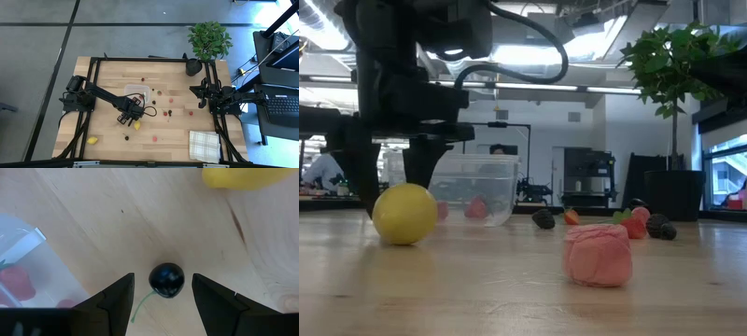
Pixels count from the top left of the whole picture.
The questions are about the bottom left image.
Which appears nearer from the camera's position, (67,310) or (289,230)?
(67,310)

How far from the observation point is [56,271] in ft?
0.459

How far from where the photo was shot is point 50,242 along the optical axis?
131 mm

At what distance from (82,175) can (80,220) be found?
33 mm

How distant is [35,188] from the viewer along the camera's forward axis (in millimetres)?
118

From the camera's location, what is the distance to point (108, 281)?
0.439ft

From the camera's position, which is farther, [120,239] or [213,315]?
[120,239]

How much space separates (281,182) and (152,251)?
0.090 m

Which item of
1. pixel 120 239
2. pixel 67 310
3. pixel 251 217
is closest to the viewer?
pixel 67 310

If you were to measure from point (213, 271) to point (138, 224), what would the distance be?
66 mm

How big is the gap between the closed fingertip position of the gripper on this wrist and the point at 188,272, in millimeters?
21

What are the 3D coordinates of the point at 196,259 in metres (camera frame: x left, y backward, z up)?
(-0.034, -0.113, -0.004)

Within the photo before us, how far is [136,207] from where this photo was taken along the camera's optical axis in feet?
0.358

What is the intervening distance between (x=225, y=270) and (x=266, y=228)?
1.49 inches

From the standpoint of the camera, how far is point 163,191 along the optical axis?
103 mm

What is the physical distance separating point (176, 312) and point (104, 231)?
0.092 metres

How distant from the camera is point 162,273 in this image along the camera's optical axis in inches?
4.20

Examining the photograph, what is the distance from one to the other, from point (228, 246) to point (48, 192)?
5.60 inches

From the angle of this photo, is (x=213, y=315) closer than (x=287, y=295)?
Yes

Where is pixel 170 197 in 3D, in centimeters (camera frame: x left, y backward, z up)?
(-1.4, -10.2, 3.8)

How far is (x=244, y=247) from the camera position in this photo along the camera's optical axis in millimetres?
104

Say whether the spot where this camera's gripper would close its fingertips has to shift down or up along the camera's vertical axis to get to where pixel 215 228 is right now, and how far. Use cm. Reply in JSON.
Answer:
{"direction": "up", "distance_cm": 3.6}

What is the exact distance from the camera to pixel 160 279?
0.349 ft

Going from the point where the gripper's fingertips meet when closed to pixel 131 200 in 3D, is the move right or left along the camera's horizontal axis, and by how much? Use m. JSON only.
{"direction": "left", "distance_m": 0.024}

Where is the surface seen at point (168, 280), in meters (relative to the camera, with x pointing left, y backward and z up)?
(-0.013, -0.105, -0.019)

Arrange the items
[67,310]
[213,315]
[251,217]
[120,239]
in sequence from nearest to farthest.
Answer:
[67,310], [213,315], [251,217], [120,239]

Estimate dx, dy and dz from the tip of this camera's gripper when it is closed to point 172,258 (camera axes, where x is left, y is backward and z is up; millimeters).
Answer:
(-6, -5, 16)
